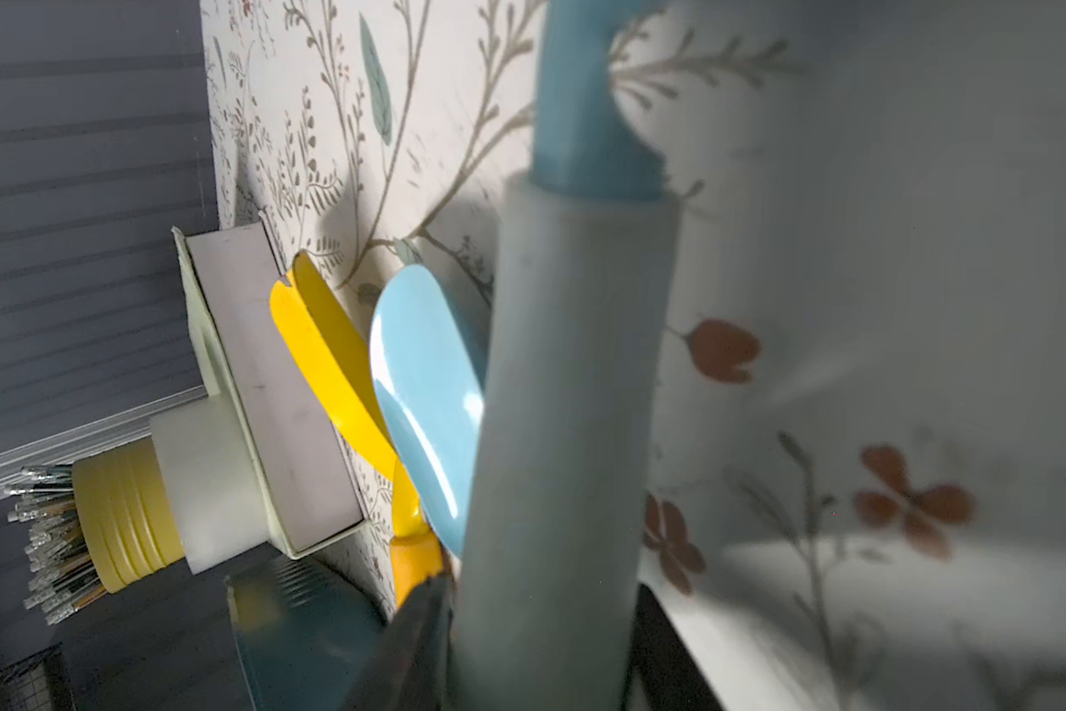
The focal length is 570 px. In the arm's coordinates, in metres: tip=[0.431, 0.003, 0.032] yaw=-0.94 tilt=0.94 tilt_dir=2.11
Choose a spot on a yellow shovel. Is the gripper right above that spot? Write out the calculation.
Yellow shovel: at (324, 342)
Going straight down, the gripper lands at: (634, 548)
Gap right in the picture ≈ -0.108 m
Gap up in the picture ≈ 0.002 m
Picture right, in the arm's axes = (cos(yaw), sin(yaw)) = (cos(-0.94), sin(-0.94)) = (0.590, -0.808)
Picture up, in the arm's axes = (-sin(yaw), cos(yaw)) = (0.808, 0.590)
Move = gap right * picture right + gap up * picture up = -0.108 * (0.590, -0.808) + 0.002 * (0.808, 0.590) = (-0.062, 0.088) m
Goal = tip + move = (0.431, 0.003) + (-0.062, 0.088) = (0.369, 0.091) m
Distance to move = sqrt((-0.062)^2 + 0.088^2) = 0.108 m
Lined up (within 0.02 m)? 0.108 >= 0.02, so no
